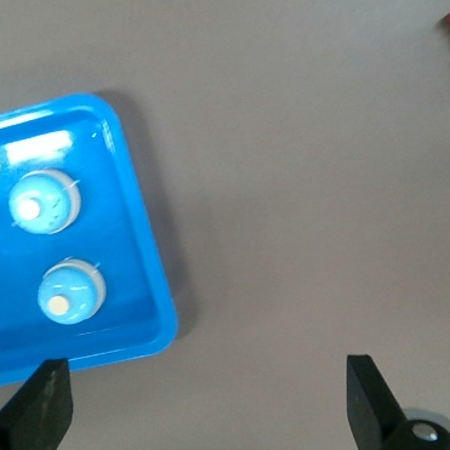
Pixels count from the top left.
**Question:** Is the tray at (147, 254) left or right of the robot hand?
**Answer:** left

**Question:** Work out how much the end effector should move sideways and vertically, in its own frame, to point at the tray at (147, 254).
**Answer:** left by 0.074 m, down by 0.029 m

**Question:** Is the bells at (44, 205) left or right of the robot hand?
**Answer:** left

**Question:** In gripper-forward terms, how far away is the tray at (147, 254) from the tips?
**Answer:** ~0.282 m

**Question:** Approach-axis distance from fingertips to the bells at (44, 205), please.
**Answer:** ~0.275 m

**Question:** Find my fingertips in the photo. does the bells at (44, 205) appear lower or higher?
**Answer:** higher

